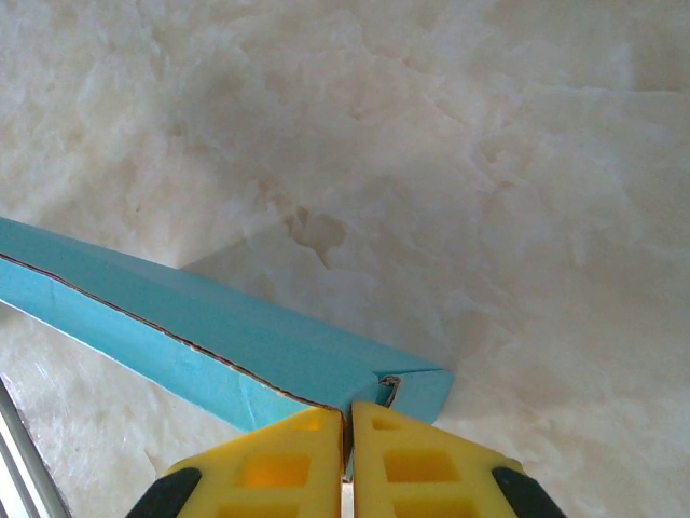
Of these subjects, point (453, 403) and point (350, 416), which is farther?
point (453, 403)

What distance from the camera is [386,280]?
9.56 inches

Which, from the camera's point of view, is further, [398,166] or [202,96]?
[202,96]

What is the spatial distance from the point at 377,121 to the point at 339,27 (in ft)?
0.250

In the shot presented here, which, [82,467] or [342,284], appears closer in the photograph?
[342,284]

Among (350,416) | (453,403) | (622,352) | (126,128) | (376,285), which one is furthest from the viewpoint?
(126,128)

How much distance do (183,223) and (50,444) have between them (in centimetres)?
20.3

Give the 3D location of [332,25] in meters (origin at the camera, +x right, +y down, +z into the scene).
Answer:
(-0.008, -0.159, 0.282)

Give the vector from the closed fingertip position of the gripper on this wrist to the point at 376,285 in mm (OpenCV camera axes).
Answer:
(18, -23, 151)

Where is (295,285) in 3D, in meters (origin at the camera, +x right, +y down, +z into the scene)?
(-0.031, 0.014, 0.264)

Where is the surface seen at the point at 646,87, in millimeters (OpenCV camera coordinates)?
(148, -87, 207)

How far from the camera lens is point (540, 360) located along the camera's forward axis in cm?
20.8

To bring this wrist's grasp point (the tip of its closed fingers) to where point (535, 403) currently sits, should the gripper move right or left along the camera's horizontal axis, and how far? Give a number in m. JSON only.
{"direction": "right", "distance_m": 0.092}

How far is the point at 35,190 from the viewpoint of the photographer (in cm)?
37.6

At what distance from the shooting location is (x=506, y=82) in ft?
0.764

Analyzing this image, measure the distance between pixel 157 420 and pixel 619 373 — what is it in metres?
0.279

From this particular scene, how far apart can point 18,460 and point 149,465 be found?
0.446 feet

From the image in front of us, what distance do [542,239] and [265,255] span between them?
0.538 ft

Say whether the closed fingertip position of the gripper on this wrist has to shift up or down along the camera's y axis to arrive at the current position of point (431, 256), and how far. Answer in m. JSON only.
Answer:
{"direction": "up", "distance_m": 0.039}

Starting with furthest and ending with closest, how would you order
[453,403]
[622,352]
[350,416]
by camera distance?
[453,403]
[622,352]
[350,416]

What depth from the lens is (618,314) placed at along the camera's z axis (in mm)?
198

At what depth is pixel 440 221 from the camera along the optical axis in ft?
0.775

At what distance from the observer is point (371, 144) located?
25.8 centimetres

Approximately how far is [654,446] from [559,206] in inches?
4.60

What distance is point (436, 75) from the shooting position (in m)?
0.249

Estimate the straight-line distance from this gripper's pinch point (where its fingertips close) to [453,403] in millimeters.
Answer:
143

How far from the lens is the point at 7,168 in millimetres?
396
